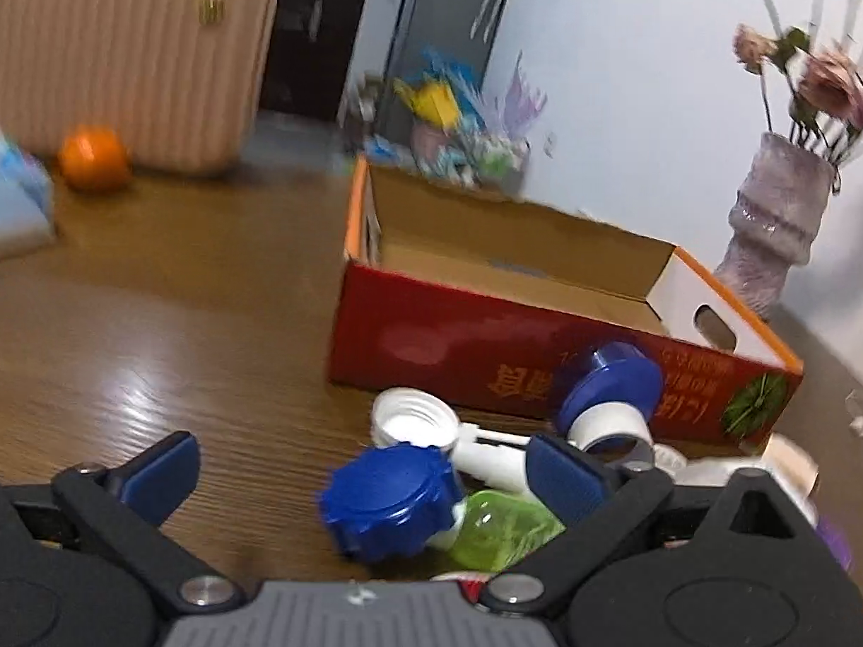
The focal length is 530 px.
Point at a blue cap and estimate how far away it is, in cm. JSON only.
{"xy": [384, 505], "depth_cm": 17.1}
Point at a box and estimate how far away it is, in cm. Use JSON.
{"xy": [470, 298], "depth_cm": 25.1}
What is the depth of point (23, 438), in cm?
18.9
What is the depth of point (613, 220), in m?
1.36
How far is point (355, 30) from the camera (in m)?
4.22
